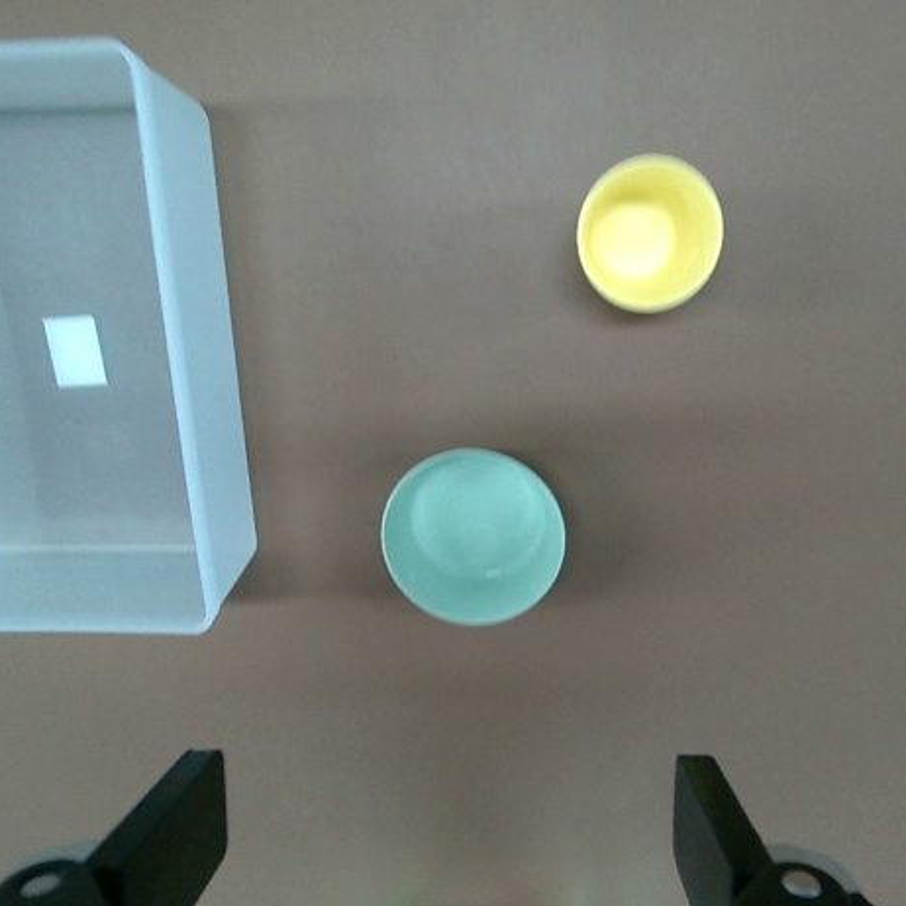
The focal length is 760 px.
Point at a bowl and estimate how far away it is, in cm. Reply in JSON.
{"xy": [473, 536], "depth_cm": 54.0}
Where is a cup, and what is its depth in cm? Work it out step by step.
Position in the image: (648, 234)
Opposite edges: (650, 155), (650, 312)
Apparent span = 312 − 155 = 157 px
True span ≈ 9.2 cm
Distance = focal length × true span / apparent span = 760 × 9.2 / 157 = 44.5 cm
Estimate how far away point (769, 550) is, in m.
0.543
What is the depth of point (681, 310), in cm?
50.0
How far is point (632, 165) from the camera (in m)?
0.451
